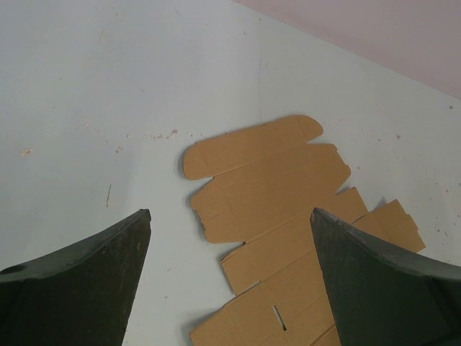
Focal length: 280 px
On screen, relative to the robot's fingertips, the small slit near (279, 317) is lower.
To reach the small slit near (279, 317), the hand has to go right.
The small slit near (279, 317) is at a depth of 326 millimeters.
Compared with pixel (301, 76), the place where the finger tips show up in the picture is lower.
